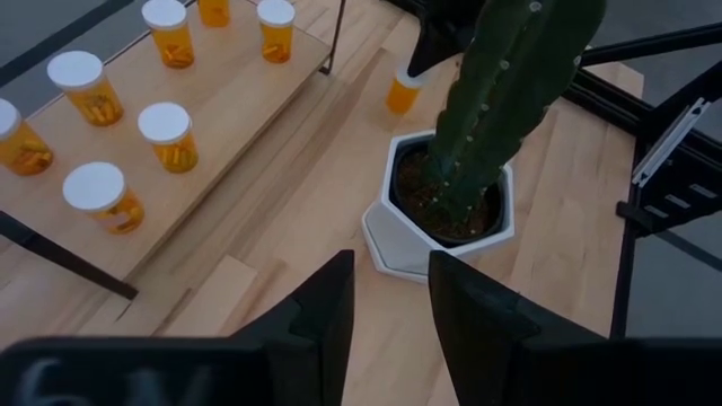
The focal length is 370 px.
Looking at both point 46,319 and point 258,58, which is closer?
point 46,319

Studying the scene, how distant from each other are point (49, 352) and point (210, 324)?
385 millimetres

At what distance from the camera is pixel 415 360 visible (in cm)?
40.8

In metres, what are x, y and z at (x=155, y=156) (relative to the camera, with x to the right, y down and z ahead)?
(-0.229, -0.055, 0.398)

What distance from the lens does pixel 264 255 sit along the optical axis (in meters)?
0.422

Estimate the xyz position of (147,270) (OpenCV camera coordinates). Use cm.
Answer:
(-23.0, 6.8, 38.6)

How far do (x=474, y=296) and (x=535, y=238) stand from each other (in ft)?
1.619

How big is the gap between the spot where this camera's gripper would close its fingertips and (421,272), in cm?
31.7

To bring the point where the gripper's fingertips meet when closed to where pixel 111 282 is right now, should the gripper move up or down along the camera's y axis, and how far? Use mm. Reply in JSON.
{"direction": "down", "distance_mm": 47}

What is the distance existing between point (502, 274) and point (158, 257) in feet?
1.366

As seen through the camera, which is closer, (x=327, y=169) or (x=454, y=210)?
(x=454, y=210)

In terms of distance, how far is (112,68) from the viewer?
1.420 ft

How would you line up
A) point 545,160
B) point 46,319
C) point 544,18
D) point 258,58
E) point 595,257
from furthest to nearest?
point 545,160 → point 595,257 → point 258,58 → point 46,319 → point 544,18

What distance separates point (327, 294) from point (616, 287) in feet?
1.892

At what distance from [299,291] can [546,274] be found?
0.500 m

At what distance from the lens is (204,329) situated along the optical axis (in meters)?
0.376

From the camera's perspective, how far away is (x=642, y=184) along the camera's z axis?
607mm

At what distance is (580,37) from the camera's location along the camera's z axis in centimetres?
18.9

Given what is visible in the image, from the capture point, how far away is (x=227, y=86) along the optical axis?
1.504 ft

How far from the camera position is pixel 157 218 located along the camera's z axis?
370 mm

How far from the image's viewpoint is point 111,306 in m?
0.365

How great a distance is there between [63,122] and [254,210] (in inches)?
8.69

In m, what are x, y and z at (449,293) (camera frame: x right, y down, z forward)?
(0.021, 0.021, 0.088)

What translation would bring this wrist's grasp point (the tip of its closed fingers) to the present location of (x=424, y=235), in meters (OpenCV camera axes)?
(0.044, 0.006, 0.211)

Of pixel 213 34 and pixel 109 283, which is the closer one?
pixel 109 283

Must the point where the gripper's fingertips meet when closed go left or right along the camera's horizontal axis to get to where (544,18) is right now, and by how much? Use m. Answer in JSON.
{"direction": "right", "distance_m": 0.082}

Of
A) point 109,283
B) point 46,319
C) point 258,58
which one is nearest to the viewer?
point 109,283
